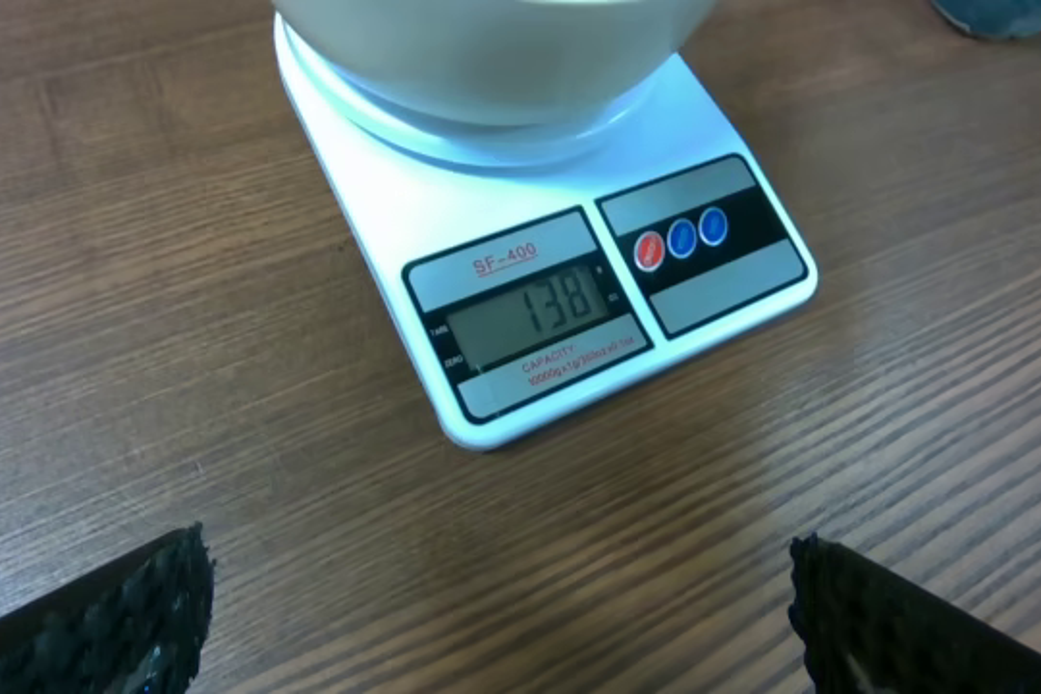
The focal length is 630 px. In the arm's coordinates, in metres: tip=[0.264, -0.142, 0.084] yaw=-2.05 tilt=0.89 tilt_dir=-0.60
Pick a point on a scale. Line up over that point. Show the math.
Scale: at (554, 290)
Spot straight below the gripper: (465, 597)
Error right in the image ~ 0.024 m
Error up in the image ~ 0.093 m
Image right, in the arm's axes = (cos(yaw), sin(yaw)) = (cos(-2.05), sin(-2.05)) = (-0.461, -0.887)
Image up, in the arm's axes = (-sin(yaw), cos(yaw)) = (0.887, -0.461)
Move = error right * image right + error up * image up = 0.024 * (-0.461, -0.887) + 0.093 * (0.887, -0.461) = (0.071, -0.064) m
New position = tip + move = (0.264, -0.142) + (0.071, -0.064) = (0.335, -0.206) m
Length of the move = sqrt(0.071**2 + (-0.064)**2) = 0.096 m
Already lined up (within 0.02 m)? 0.096 >= 0.02, so no
